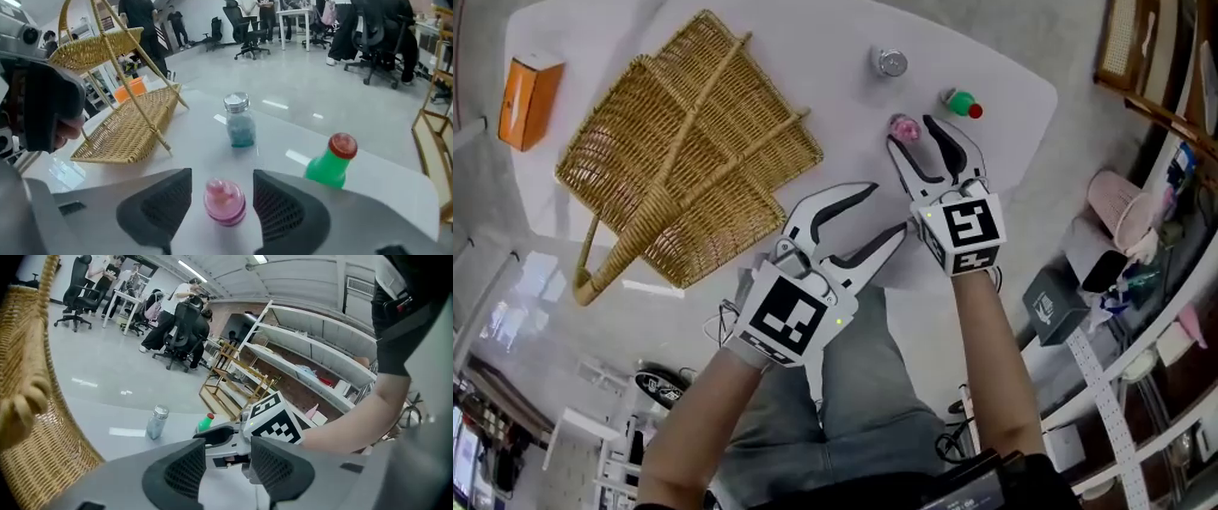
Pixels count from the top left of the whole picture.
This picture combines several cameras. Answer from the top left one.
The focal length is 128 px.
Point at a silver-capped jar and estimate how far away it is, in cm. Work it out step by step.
Pixel: (239, 119)
Opposite edges: (226, 121), (252, 118)
Size in pixels = √((252 - 226)² + (121 - 118)²) = 26 px
Actual size ≈ 3.4 cm
Depth = focal length × actual size / size in pixels = 128 × 3.4 / 26 = 16.7 cm
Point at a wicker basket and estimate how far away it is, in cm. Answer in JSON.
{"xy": [131, 119], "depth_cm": 31.5}
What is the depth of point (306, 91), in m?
1.02
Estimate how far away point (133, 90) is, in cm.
50.2
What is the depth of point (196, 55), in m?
4.25
